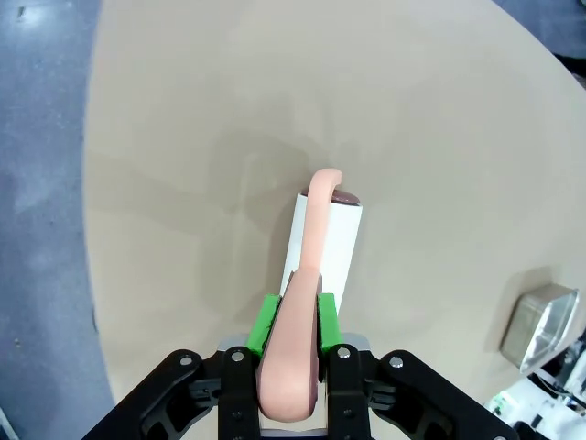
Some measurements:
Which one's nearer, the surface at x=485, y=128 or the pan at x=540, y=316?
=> The surface at x=485, y=128 is closer to the camera.
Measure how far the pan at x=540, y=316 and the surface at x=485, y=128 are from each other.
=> They're about 282 mm apart.
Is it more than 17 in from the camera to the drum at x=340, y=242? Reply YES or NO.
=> NO.
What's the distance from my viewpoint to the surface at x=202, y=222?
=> Roughly 217 mm.
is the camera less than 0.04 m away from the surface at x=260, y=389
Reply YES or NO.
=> NO.
